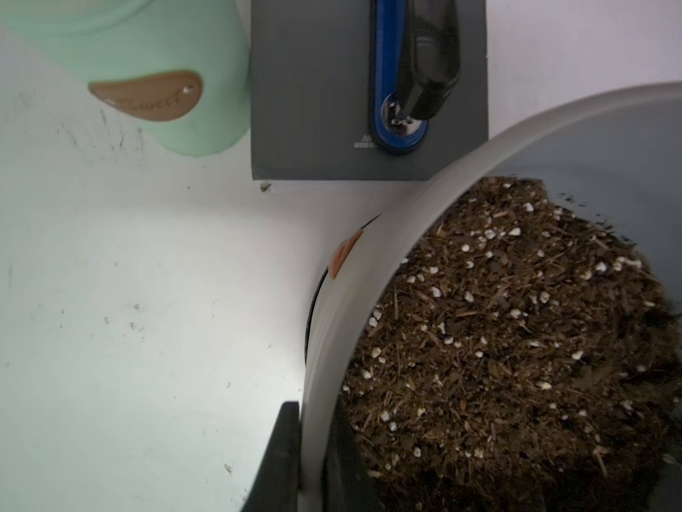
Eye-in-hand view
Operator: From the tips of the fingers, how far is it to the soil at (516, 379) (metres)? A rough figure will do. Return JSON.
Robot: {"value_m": 0.10}
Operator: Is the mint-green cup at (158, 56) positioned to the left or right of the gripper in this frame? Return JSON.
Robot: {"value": "left"}
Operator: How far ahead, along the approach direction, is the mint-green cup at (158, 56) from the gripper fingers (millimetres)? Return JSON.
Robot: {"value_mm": 94}
